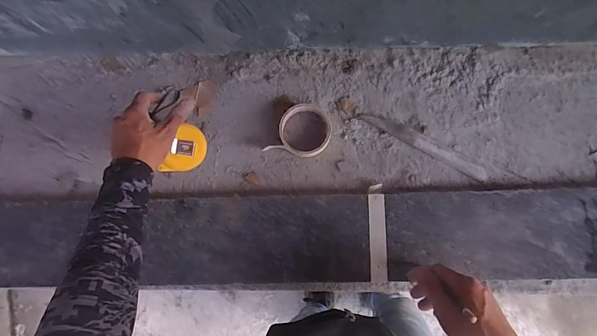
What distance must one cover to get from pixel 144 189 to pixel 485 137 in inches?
20.89

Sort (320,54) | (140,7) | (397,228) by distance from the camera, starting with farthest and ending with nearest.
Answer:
1. (320,54)
2. (397,228)
3. (140,7)

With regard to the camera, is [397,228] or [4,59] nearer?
[397,228]

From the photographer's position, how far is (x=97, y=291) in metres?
0.353

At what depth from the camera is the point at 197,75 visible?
0.631m

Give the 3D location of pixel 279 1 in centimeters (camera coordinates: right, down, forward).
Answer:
(-2.5, -22.5, 48.8)

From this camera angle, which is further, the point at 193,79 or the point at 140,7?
the point at 193,79

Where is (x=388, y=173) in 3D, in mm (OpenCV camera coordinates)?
(148, 9, 594)

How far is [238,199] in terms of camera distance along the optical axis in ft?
1.893

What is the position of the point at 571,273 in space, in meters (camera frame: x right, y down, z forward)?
(0.409, 0.158, 0.540)

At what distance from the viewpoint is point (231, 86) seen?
0.628 meters

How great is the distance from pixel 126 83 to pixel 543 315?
61.87 inches

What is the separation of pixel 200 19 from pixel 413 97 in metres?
0.363

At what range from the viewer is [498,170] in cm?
59.0

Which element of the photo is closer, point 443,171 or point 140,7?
point 140,7

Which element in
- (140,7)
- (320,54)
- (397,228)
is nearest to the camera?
(140,7)

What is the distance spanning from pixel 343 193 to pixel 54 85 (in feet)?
1.774

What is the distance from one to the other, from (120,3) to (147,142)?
193mm

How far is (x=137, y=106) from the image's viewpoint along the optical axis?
50.6 cm

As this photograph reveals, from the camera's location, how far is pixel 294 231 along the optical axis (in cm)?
56.4

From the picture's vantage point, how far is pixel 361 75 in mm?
620

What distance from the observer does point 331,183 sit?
1.953 feet

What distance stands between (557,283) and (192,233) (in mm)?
577
